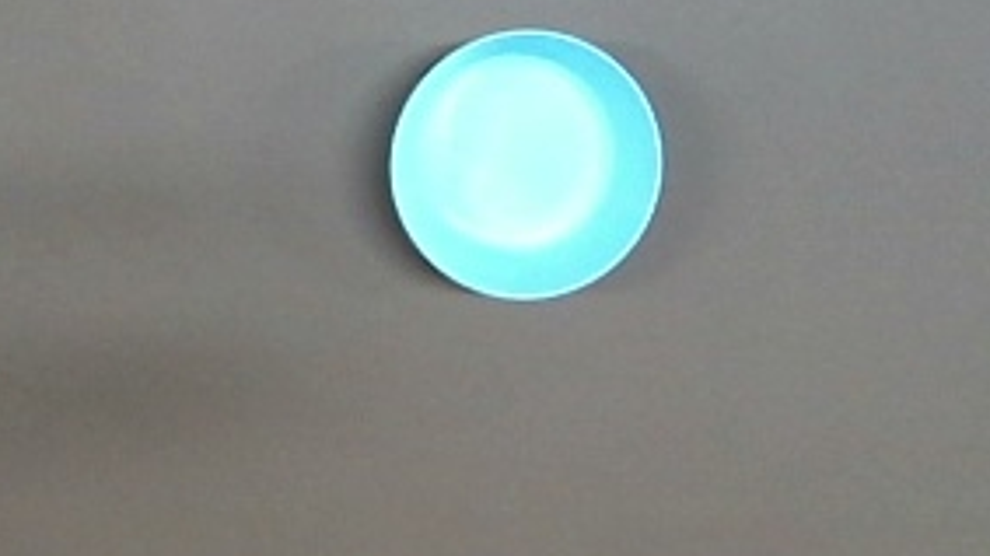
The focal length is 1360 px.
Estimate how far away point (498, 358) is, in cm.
65.6
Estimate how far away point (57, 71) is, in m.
0.634
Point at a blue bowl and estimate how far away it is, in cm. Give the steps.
Position in the image: (529, 148)
Edge pixels: (526, 29), (526, 298)
Size in pixels = 298 - 29 = 269 px
Physical size ~ 12.3 cm
Distance = focal length * physical size / size in pixels = 1360 * 12.3 / 269 = 62.2 cm
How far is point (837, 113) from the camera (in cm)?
64.2
